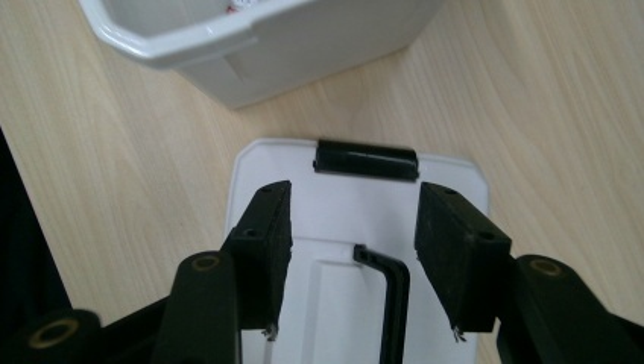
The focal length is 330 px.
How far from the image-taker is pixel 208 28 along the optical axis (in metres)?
0.109

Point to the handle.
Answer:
[389,291]

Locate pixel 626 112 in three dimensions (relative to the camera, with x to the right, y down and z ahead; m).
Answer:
(0.238, -0.055, 0.255)

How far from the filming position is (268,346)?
242 millimetres

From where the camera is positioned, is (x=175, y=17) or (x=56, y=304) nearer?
(x=175, y=17)

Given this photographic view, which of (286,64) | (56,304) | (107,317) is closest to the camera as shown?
(286,64)

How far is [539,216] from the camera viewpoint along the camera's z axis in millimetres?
251

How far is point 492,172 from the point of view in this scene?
9.86 inches

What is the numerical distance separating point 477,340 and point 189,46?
271mm

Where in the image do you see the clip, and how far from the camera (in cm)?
(366, 160), 21.7 cm

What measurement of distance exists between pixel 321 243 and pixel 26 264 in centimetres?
27.7

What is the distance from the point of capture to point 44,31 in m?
0.241

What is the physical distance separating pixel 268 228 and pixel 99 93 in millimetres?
236

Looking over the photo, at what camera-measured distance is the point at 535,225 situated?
25.1 cm

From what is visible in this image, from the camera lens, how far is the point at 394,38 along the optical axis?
20.8 centimetres

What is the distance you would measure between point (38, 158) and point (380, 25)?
0.837ft

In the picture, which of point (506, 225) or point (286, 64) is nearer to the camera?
point (286, 64)

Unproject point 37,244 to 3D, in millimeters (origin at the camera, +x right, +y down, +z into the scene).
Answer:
(-262, 57, 303)

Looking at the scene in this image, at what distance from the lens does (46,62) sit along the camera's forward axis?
240 mm
